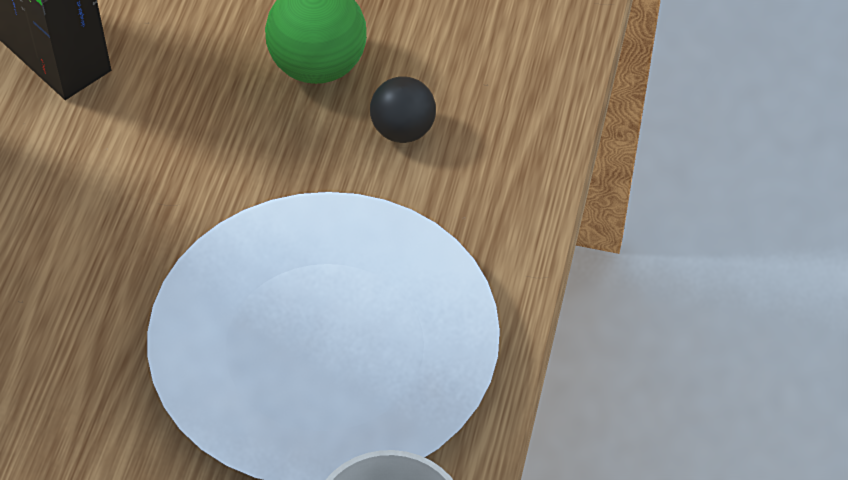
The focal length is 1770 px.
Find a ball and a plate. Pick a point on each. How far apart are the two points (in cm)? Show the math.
Ball: at (315, 38), depth ≈ 112.9 cm
Plate: at (322, 335), depth ≈ 105.6 cm
Gap in the image plane ≈ 18.6 cm
Depth gap = 112.9 - 105.6 = 7.3 cm
Distance = sqrt(gap in the image plane^2 + depth gap^2) = sqrt(18.6^2 + 7.3^2) = 20.0 cm
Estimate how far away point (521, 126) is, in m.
1.16
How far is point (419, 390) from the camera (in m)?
1.03
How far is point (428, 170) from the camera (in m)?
1.14
